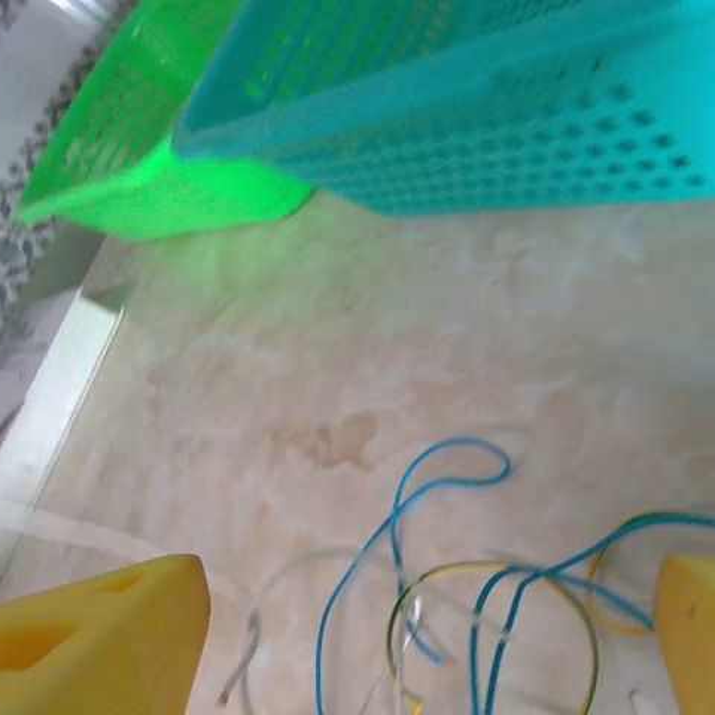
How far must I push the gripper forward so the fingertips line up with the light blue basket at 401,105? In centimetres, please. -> ~9.6 centimetres.
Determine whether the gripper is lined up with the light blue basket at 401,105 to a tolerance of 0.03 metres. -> No.
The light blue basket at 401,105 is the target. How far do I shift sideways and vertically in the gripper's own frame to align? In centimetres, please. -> Left: 0.7 centimetres, up: 6.7 centimetres.
